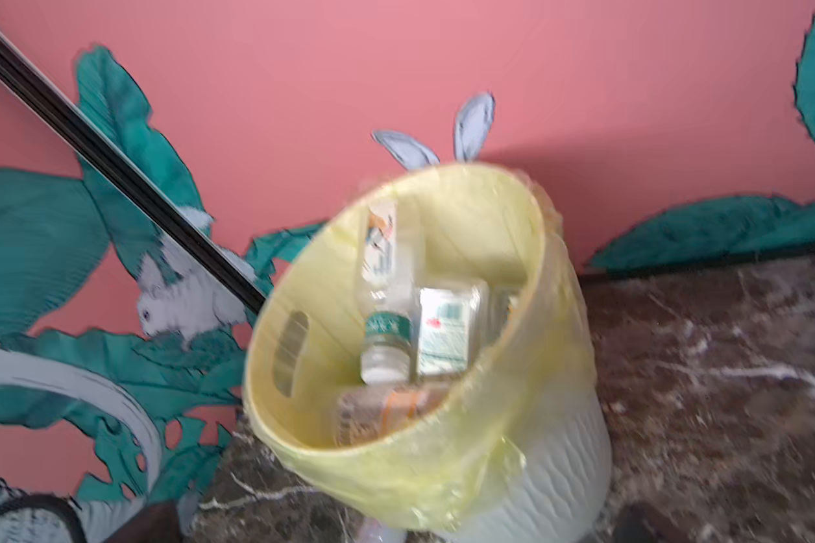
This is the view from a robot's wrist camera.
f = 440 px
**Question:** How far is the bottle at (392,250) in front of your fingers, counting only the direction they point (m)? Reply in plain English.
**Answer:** 0.286 m ahead.

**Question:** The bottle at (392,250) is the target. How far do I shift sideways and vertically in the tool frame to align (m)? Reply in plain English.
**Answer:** It's 0.003 m to the left and 0.065 m down.

